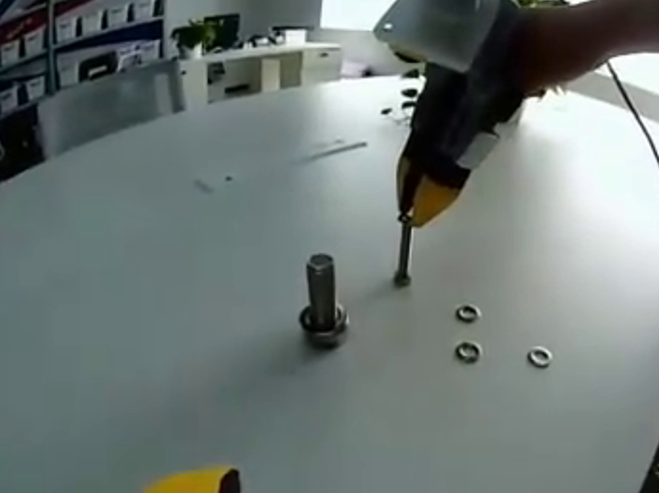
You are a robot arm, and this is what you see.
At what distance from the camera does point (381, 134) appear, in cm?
75.5 cm
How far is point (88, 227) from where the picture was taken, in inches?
19.2 in
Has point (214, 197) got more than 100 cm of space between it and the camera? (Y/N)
N
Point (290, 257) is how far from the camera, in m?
0.393 m
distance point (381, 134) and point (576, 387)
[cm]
61.4 cm
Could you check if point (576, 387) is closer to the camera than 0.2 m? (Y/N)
N
